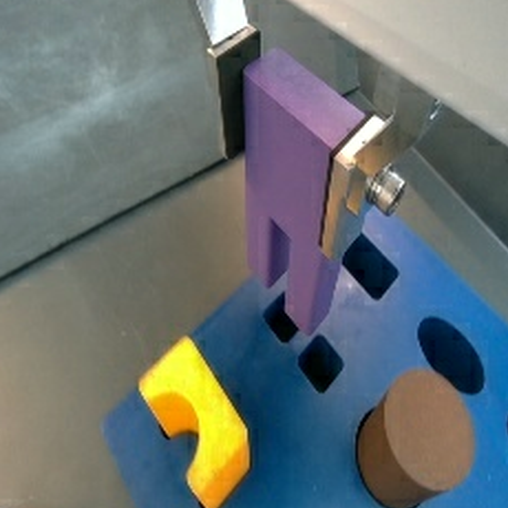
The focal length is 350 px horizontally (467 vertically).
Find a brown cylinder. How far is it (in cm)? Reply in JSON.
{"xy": [418, 442], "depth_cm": 15.1}
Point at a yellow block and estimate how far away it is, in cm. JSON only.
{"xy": [180, 389], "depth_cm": 15.9}
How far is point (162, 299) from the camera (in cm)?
29.1
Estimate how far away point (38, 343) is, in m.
0.271
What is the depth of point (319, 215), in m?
0.136
